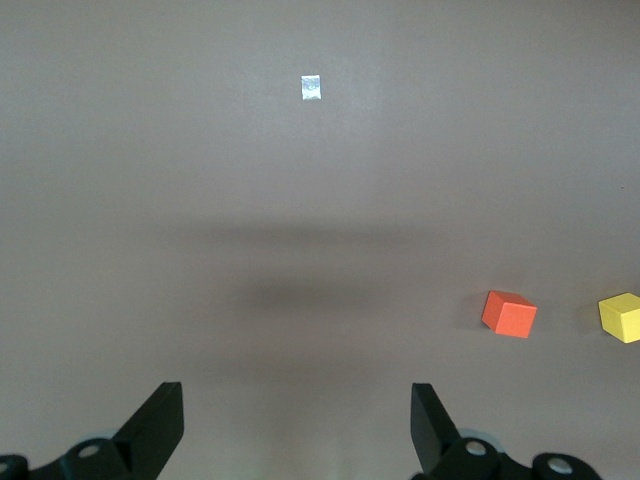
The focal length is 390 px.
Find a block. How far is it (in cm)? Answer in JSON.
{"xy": [510, 314], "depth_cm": 54.0}
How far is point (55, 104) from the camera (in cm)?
50.3
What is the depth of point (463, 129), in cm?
52.6
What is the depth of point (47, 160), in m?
0.518
